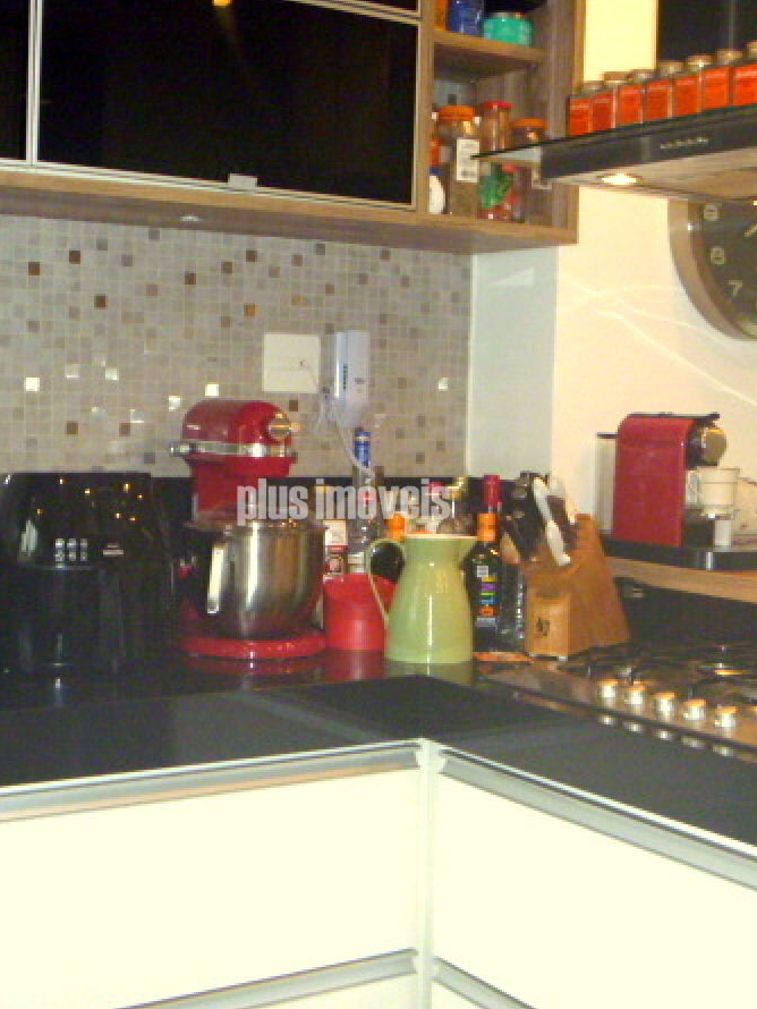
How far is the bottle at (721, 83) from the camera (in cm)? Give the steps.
Edge pixels: (724, 49), (715, 109)
Actual size ≈ 7.8 cm
Size in pixels = √((724 - 715)² + (109 - 49)²) = 61 px
Focal length ≈ 1470 px
Depth = focal length × actual size / size in pixels = 1470 × 7.8 / 61 = 188.0 cm
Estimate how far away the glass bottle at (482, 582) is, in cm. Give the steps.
Edge pixels: (485, 512), (485, 653)
Actual size ≈ 24.7 cm
Size in pixels = 653 - 512 = 141 px
Depth = focal length × actual size / size in pixels = 1470 × 24.7 / 141 = 257.5 cm
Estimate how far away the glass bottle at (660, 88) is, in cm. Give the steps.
Edge pixels: (665, 62), (655, 121)
Actual size ≈ 8.1 cm
Size in pixels = √((665 - 655)² + (121 - 62)²) = 60 px
Depth = focal length × actual size / size in pixels = 1470 × 8.1 / 60 = 198.4 cm
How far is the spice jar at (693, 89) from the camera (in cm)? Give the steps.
Edge pixels: (696, 56), (683, 116)
Actual size ≈ 8.9 cm
Size in pixels = √((696 - 683)² + (116 - 56)²) = 61 px
Depth = focal length × actual size / size in pixels = 1470 × 8.9 / 61 = 214.5 cm
